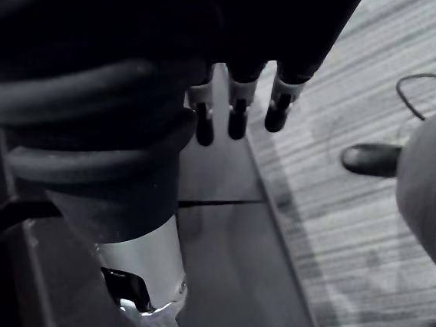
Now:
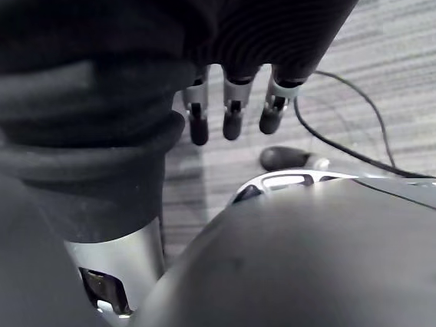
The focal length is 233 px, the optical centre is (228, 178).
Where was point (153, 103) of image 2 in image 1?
on the gripper
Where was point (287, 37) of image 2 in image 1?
on the gripper
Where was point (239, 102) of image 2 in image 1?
on the gripper
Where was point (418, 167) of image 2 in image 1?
out of view
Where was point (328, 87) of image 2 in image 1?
[417, 79]
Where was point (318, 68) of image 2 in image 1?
[400, 64]
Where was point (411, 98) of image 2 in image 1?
out of view
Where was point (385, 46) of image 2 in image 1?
out of view
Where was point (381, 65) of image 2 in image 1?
out of view
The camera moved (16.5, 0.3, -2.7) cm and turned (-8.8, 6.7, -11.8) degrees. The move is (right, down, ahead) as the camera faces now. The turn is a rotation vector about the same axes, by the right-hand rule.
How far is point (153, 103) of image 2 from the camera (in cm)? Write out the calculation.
Same point in image 1: it moves with the camera, so can't triangulate
Estimated depth ≈ 5.5 cm
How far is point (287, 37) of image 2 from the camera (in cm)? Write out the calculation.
Same point in image 1: it moves with the camera, so can't triangulate
Estimated depth ≈ 7.7 cm
